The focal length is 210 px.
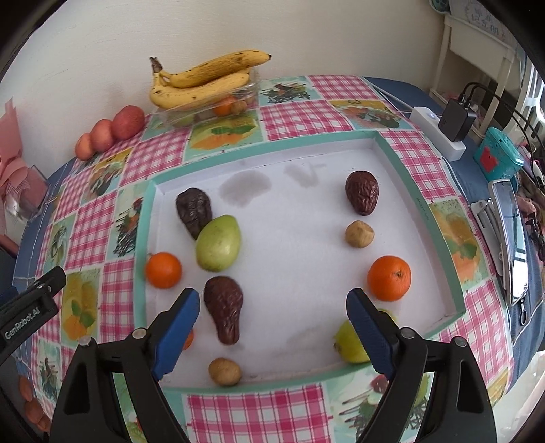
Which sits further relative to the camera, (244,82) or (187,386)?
(244,82)

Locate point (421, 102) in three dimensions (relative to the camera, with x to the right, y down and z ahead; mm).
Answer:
(342, -300, 314)

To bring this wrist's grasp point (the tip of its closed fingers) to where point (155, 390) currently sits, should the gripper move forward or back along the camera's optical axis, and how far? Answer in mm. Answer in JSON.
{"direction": "back", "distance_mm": 87}

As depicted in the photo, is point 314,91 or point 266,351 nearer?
point 266,351

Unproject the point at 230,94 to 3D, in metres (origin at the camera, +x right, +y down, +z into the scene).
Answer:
(-0.061, -0.205, 0.255)

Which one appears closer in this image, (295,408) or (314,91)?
(295,408)

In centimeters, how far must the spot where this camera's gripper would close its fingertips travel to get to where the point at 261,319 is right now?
5.2

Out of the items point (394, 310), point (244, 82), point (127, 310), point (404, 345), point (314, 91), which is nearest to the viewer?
point (404, 345)

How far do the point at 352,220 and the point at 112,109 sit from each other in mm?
575

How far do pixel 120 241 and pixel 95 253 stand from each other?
54 mm

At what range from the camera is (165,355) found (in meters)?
0.064

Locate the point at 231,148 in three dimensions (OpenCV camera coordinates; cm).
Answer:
(-5.3, -11.4, 25.8)

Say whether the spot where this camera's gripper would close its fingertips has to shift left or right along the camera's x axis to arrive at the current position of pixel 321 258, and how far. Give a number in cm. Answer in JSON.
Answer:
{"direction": "right", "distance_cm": 4.4}

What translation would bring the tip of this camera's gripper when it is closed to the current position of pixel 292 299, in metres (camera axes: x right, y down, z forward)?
(0.016, 0.019, 0.042)

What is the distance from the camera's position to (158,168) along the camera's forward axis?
0.867ft

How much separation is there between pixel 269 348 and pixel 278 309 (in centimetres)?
3.4

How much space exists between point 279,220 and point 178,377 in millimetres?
184

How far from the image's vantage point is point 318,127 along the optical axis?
0.261 metres

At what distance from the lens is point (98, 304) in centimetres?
18.5

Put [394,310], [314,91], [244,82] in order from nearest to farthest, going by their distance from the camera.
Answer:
1. [394,310]
2. [244,82]
3. [314,91]

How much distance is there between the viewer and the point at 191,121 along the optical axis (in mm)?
299

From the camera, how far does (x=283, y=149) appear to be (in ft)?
0.750

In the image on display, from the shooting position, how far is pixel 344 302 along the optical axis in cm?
16.5

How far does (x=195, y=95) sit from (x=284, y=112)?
144 millimetres

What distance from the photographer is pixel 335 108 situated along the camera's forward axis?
294 mm

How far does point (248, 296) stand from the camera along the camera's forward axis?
0.176 metres

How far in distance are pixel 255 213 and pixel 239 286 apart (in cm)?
8.0
